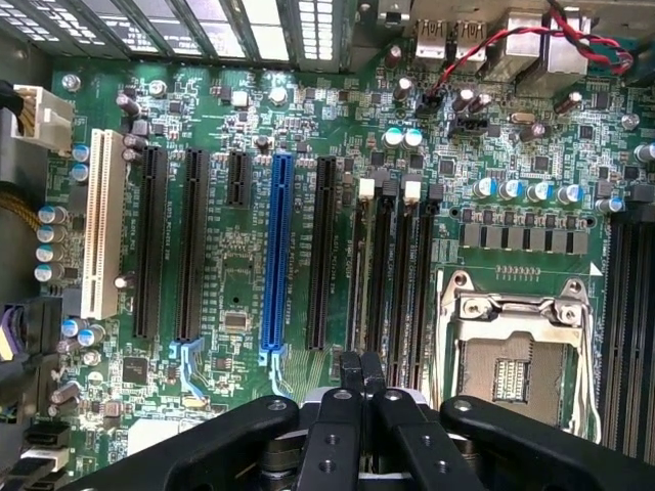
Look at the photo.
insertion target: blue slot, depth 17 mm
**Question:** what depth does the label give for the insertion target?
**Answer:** 17 mm

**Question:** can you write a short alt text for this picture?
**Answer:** a black robot gripper in front of a green computer motherboard with expansion slots and a cpu socket.

**Question:** What's the camera's distance to the spot at column 372, row 17 in centimeters? A rough figure will do.
**Answer:** 18cm.

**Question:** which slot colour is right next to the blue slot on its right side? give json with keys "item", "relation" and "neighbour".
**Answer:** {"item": "black slot", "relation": "right of", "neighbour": "blue slot"}

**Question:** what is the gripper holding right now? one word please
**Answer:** nothing

